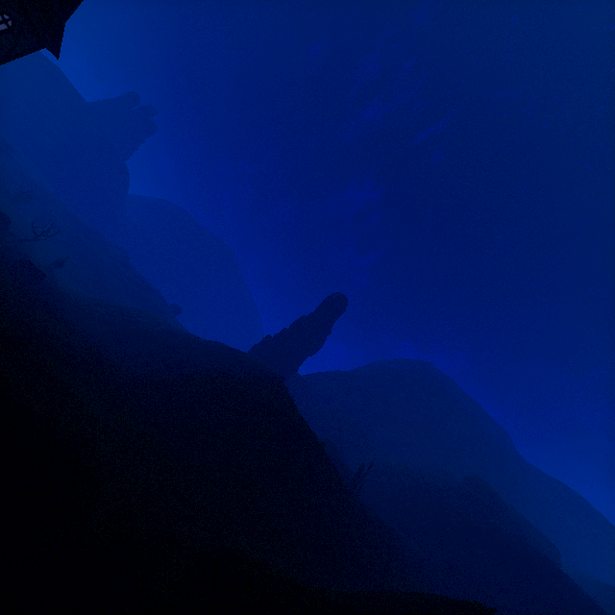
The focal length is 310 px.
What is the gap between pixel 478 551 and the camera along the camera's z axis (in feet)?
134

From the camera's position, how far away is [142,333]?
170ft

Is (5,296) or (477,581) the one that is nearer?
(5,296)

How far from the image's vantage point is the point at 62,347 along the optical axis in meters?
27.3

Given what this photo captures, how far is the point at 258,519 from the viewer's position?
23.7 metres

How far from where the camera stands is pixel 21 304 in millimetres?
28391

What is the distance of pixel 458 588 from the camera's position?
3600 centimetres

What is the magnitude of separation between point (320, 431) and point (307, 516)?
1700 inches

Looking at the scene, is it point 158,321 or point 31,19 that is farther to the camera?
point 158,321

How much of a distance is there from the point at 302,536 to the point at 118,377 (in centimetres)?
2441

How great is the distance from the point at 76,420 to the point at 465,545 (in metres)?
49.4

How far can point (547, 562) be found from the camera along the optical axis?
40.8m

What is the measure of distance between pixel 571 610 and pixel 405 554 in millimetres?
20047

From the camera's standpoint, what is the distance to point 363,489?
53.2 metres

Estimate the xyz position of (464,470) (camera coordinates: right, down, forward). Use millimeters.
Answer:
(39534, 40985, 77375)

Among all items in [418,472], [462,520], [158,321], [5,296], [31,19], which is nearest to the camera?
[31,19]

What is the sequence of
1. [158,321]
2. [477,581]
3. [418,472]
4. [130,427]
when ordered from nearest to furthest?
[130,427] < [477,581] < [418,472] < [158,321]

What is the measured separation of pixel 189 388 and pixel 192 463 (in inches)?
411

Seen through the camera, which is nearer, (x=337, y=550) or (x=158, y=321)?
(x=337, y=550)

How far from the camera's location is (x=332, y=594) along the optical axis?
16.3 metres

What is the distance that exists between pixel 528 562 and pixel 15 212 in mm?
110918

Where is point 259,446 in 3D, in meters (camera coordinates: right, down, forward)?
(-4.44, 12.95, 28.69)

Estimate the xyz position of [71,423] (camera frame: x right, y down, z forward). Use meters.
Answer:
(-13.05, 6.41, 17.02)
